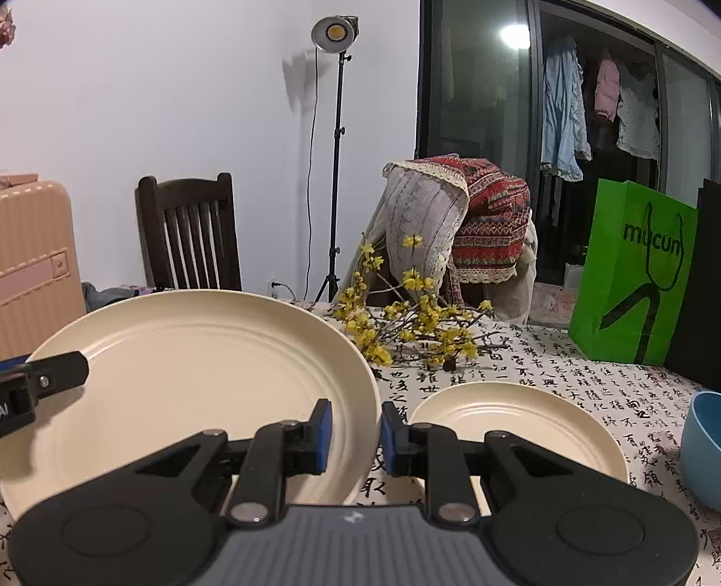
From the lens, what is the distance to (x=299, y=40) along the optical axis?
4.762 feet

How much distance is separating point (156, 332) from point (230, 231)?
0.947 metres

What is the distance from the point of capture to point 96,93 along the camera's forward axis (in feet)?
1.570

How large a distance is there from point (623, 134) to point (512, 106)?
1370 millimetres

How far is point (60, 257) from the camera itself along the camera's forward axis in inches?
13.17

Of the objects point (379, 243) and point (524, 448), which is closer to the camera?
point (524, 448)

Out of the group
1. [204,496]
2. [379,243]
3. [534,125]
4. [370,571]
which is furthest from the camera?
[534,125]

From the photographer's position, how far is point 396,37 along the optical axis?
151.3 centimetres

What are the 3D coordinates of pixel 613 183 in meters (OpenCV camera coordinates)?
(0.373, -0.172, 0.407)

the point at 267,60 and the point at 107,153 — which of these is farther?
the point at 267,60

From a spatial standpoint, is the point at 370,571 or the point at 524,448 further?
the point at 524,448

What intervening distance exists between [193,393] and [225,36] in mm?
1205

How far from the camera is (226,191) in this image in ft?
3.414

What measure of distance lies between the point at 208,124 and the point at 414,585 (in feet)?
3.774

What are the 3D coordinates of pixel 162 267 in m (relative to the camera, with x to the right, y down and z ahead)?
(-0.472, -0.069, 0.752)

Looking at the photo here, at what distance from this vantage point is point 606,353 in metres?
0.439

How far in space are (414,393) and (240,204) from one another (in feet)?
3.566

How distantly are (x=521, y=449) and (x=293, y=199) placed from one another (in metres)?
1.799

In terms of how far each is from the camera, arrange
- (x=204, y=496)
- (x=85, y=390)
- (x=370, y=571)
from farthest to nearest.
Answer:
(x=85, y=390) → (x=204, y=496) → (x=370, y=571)

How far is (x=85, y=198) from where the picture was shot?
0.523 m

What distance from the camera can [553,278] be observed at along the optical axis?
10.292 feet

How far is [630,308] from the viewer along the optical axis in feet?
1.358

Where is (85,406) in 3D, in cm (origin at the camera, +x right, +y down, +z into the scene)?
(-13.9, 5.4, 13.1)
